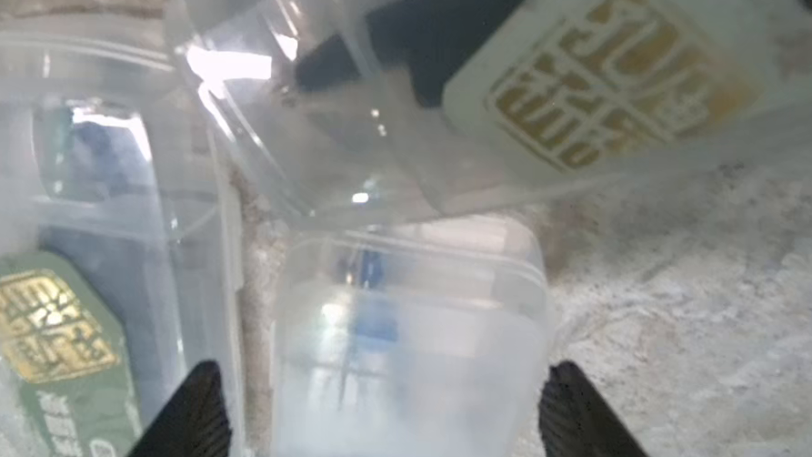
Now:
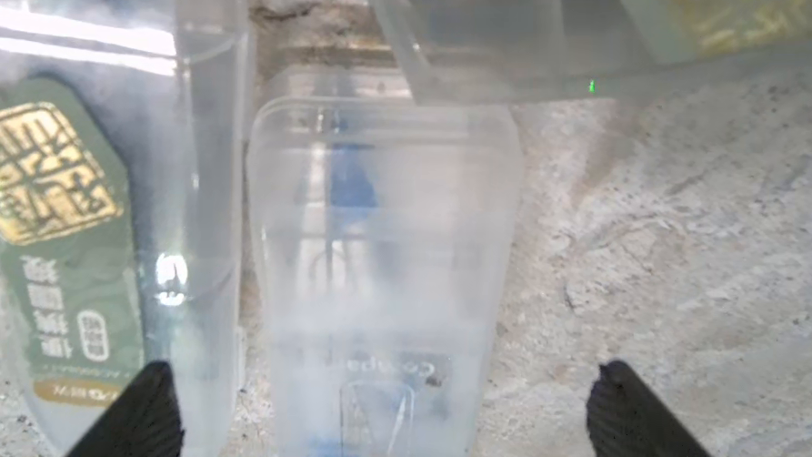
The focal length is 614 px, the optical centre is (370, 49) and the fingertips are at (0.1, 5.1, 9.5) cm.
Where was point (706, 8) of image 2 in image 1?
[550, 123]
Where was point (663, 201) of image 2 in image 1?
[636, 289]
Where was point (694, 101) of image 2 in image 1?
[636, 186]
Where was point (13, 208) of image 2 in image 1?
[26, 352]
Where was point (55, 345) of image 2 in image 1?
out of view
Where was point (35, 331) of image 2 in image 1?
[54, 453]
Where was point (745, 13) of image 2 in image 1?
[596, 123]
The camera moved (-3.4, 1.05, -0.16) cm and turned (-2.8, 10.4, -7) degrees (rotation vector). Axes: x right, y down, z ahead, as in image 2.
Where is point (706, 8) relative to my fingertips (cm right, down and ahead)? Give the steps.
Match in image 1: (550, 123)
Lens distortion: small
With the camera's turn undone = (550, 123) rotated by (2.8, -10.4, 7) degrees = (425, 105)
Disparity in x = 425 - 706 = -281 px
Pixels from centre = 425 - 370 = 55 px
Depth = (focal length · move right - pixels from centre · move ahead) / disparity = (614 · (-3.4) - 55 · (-0.16)) / (-281) = (-2087.6 - (-8.8)) / (-281) = -2078.8 / (-281) = 7.4 cm
Right of the camera = (x - centre x) · depth / focal length = (706 - 370) · 7.4 / 614 = 4.0 cm
Down from the camera = (y - centre y) · depth / focal length = (8 - 49) · 7.4 / 614 = -0.5 cm
From the fingertips = (right, down, depth) - fingertips = (4.0, -0.5, 7.4) - (0.1, 5.1, 9.5) = (3.9, -5.6, -2.1) cm
Would closing now pinch that exact spot? no
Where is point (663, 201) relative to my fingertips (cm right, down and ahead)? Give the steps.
Match in image 1: (636, 289)
Lens distortion: small
With the camera's turn undone = (636, 289) rotated by (2.8, -10.4, 7) degrees = (482, 265)
Disparity in x = 482 - 663 = -181 px
Pixels from centre = 482 - 370 = 112 px
Depth = (focal length · move right - pixels from centre · move ahead) / disparity = (614 · (-3.4) - 112 · (-0.16)) / (-181) = (-2087.6 - (-17.92)) / (-181) = -2069.68 / (-181) = 11.4 cm
Right of the camera ≈ 5.4 cm
Down from the camera ≈ 2.6 cm
From the fingertips = (right, down, depth) - fingertips = (5.4, 2.6, 11.4) - (0.1, 5.1, 9.5) = (5.3, -2.5, 1.9) cm
Would closing now pinch that exact spot? no
